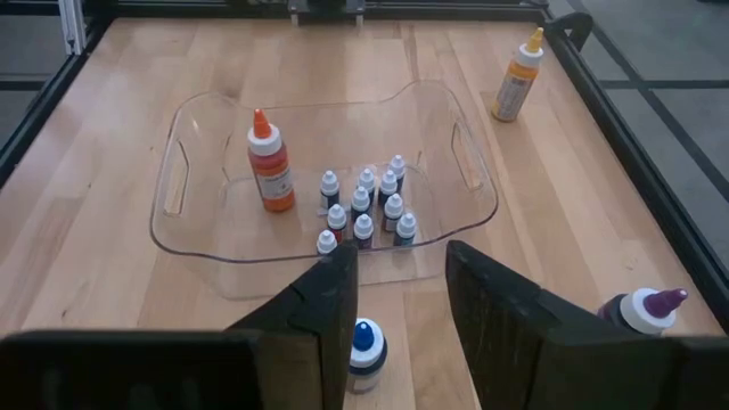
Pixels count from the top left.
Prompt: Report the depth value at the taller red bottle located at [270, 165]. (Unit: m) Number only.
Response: 0.33

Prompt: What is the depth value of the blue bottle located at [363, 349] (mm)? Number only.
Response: 231

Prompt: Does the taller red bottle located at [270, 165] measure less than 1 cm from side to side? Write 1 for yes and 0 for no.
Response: 0

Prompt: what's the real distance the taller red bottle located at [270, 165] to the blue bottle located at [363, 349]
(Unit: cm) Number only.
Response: 18

